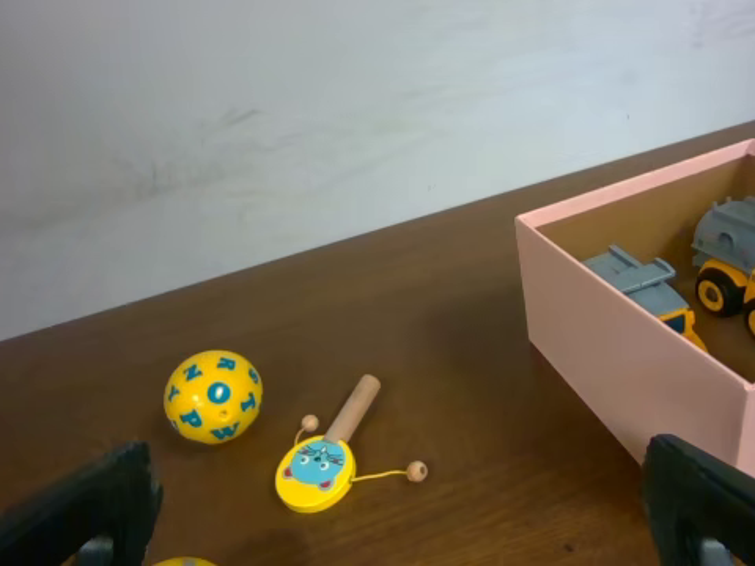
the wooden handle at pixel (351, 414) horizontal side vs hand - Left.
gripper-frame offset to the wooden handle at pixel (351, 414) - Left: 3.5 cm; down: 15.6 cm; forward: 19.8 cm.
